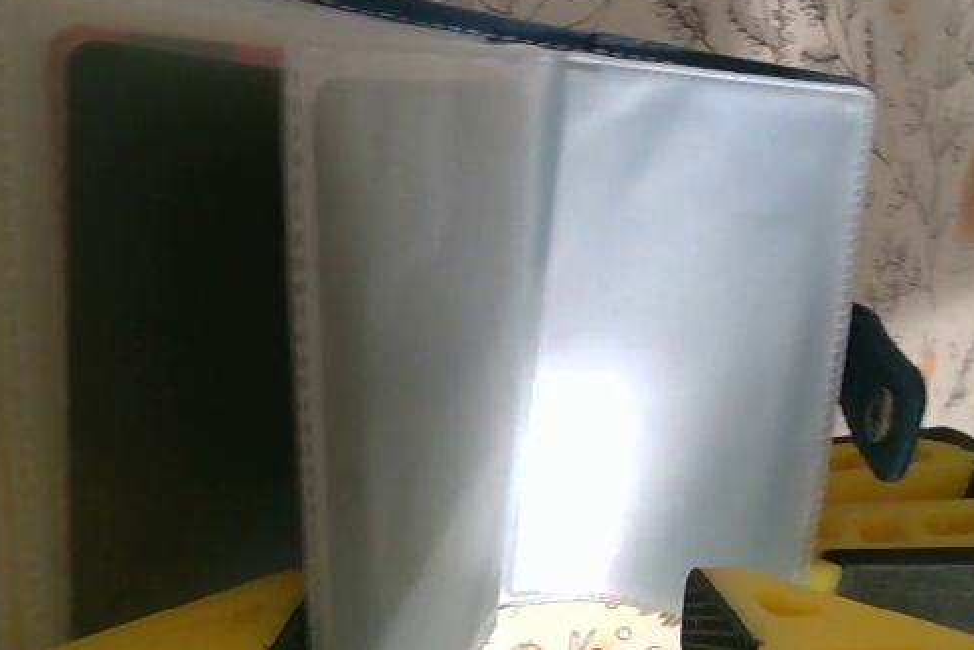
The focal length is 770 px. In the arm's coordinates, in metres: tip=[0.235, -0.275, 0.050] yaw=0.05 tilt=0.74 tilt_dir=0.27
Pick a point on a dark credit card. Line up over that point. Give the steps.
Dark credit card: at (168, 340)
Where the gripper would land: (433, 545)
Gap right in the image ≈ -0.026 m
Gap up in the image ≈ 0.033 m
Image right, in the arm's axes = (cos(yaw), sin(yaw)) = (cos(0.05), sin(0.05)) = (0.999, 0.050)
Image up, in the arm's axes = (-sin(yaw), cos(yaw)) = (-0.050, 0.999)
Move = gap right × image right + gap up × image up = -0.026 × (0.999, 0.050) + 0.033 × (-0.050, 0.999) = (-0.028, 0.032) m
New position = tip + move = (0.235, -0.275) + (-0.028, 0.032) = (0.207, -0.243) m
Length of the move = √((-0.028)² + 0.032²) = 0.043 m
Lined up already (within 0.02 m)? 0.043 ≥ 0.02, so no
